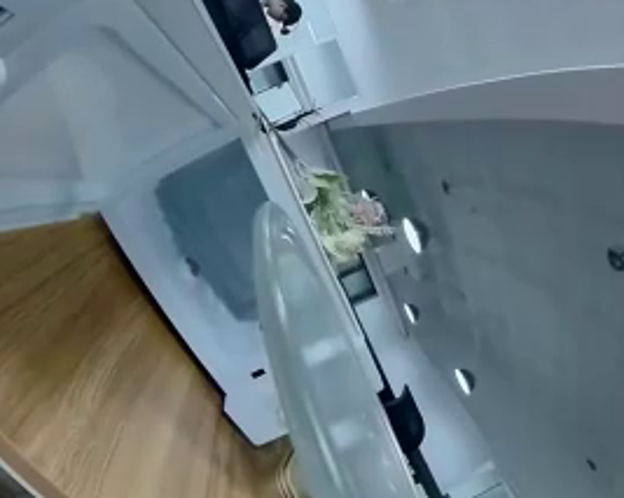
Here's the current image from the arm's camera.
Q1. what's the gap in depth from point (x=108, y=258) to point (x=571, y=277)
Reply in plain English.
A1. The gap is 2.56 meters.

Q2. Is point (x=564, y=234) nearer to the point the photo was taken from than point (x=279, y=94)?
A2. yes

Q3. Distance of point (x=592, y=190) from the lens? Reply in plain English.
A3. Estimated at 2.49 meters.

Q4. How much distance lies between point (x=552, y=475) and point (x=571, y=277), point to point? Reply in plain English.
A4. That's roughly 3.48 meters.

